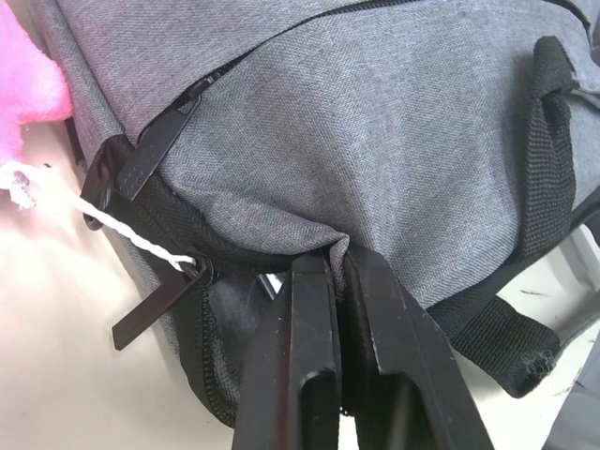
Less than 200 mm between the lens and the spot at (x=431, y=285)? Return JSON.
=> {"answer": true}
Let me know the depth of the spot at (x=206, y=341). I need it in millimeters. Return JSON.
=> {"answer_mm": 101}
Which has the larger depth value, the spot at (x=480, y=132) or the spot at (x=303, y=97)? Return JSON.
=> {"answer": "spot at (x=480, y=132)"}
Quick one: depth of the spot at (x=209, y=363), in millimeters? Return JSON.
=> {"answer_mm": 102}
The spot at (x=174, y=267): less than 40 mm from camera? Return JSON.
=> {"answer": false}
